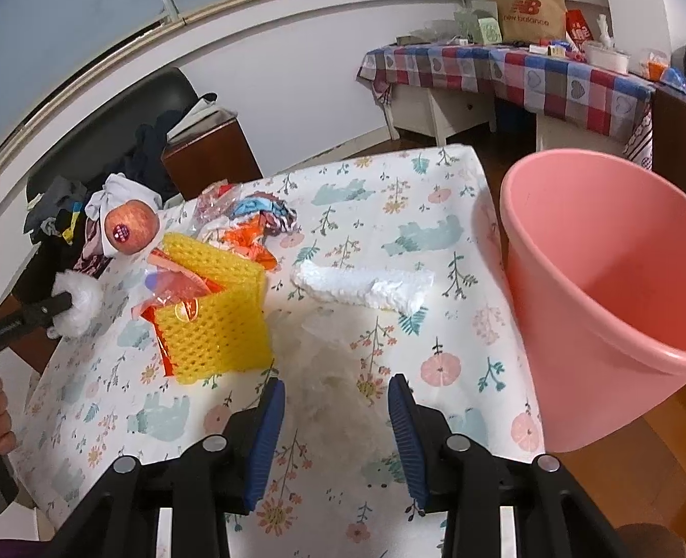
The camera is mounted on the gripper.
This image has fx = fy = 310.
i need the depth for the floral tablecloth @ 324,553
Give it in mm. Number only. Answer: 103
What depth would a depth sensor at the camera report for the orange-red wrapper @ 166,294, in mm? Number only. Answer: 191
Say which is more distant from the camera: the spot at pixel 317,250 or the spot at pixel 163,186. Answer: spot at pixel 163,186
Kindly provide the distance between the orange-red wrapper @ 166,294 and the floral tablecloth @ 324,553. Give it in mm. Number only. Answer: 185
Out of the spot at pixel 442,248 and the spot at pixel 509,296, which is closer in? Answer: spot at pixel 509,296
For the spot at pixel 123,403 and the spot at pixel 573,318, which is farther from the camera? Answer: spot at pixel 123,403
